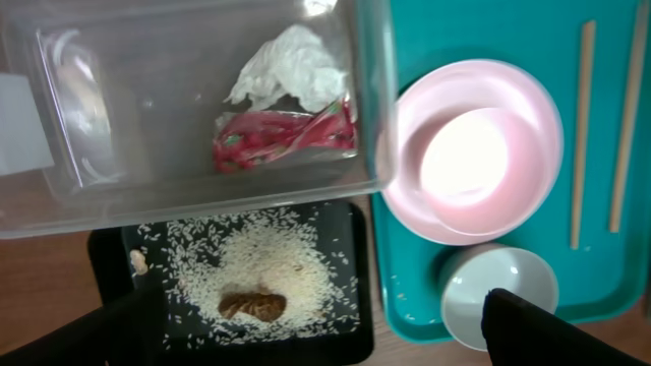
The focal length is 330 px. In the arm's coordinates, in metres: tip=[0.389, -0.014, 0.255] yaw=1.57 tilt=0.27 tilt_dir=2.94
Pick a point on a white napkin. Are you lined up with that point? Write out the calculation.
White napkin: pixel (290, 70)
Where the gripper would land: (312, 170)
Error right in the picture: about -0.019 m
Error up in the picture: about 0.093 m
Picture right, in the arm's axes = (cos(yaw), sin(yaw)) = (cos(1.57), sin(1.57)) = (0.001, 1.000)
Picture up, in the arm's axes = (-sin(yaw), cos(yaw)) = (-1.000, 0.001)
Move = error right * picture right + error up * picture up = -0.019 * (0.001, 1.000) + 0.093 * (-1.000, 0.001) = (-0.093, -0.019) m
Goal = tip + move = (0.389, -0.014) + (-0.093, -0.019) = (0.296, -0.033) m
Length of the move = sqrt((-0.093)^2 + (-0.019)^2) = 0.095 m
Lined up (within 0.02 m)? 0.095 >= 0.02, so no
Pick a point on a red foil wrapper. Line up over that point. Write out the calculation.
Red foil wrapper: pixel (285, 137)
Where the gripper would land: (312, 170)
Error right in the picture: about -0.025 m
Error up in the picture: about 0.035 m
Picture right, in the arm's axes = (cos(yaw), sin(yaw)) = (cos(1.57), sin(1.57)) = (0.001, 1.000)
Picture up, in the arm's axes = (-sin(yaw), cos(yaw)) = (-1.000, 0.001)
Move = error right * picture right + error up * picture up = -0.025 * (0.001, 1.000) + 0.035 * (-1.000, 0.001) = (-0.035, -0.025) m
Goal = tip + move = (0.389, -0.014) + (-0.035, -0.025) = (0.354, -0.039) m
Length of the move = sqrt((-0.035)^2 + (-0.025)^2) = 0.043 m
Lined up to begin with (within 0.02 m)? 0.043 >= 0.02, so no
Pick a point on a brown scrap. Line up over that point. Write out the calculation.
Brown scrap: pixel (249, 303)
Where the gripper would land: (312, 170)
Error right in the picture: about -0.068 m
Error up in the picture: about -0.145 m
Picture right, in the arm's axes = (cos(yaw), sin(yaw)) = (cos(1.57), sin(1.57)) = (0.001, 1.000)
Picture up, in the arm's axes = (-sin(yaw), cos(yaw)) = (-1.000, 0.001)
Move = error right * picture right + error up * picture up = -0.068 * (0.001, 1.000) + (-0.145) * (-1.000, 0.001) = (0.145, -0.068) m
Goal = tip + move = (0.389, -0.014) + (0.145, -0.068) = (0.534, -0.082) m
Length of the move = sqrt(0.145^2 + (-0.068)^2) = 0.160 m
Lined up to begin with (within 0.02 m)? 0.160 >= 0.02, so no
